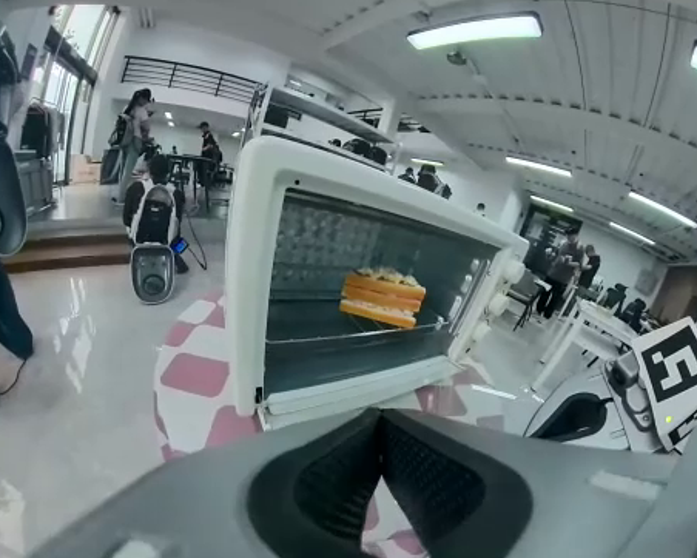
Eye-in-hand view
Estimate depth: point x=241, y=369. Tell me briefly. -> 194 mm or so.
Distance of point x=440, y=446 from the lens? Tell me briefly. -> 65 mm or so.
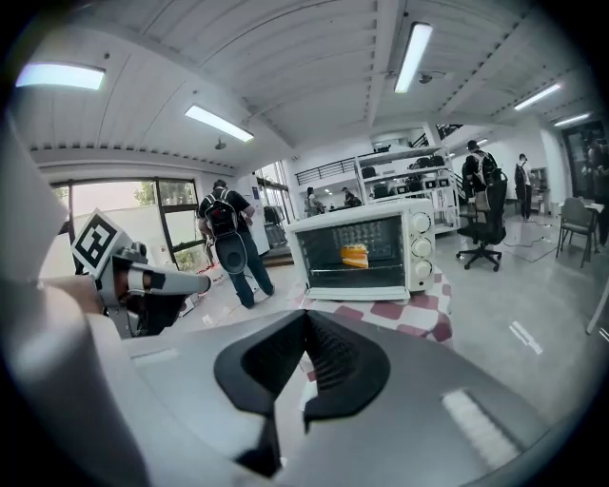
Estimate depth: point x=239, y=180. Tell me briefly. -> 3905 mm or so.
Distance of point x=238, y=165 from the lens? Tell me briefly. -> 3562 mm or so.
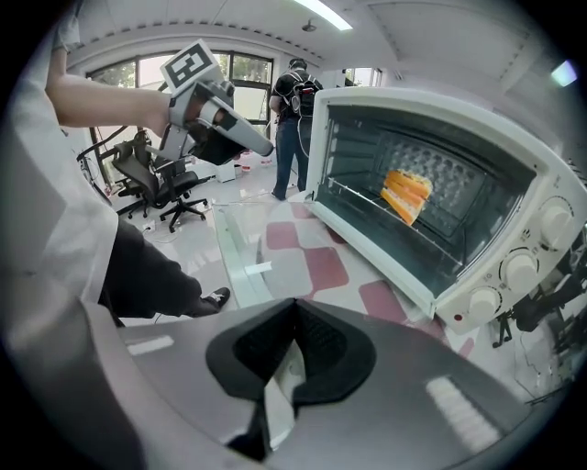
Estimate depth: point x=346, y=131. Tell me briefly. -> 258 mm or so.
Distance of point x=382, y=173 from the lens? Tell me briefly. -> 380 mm or so.
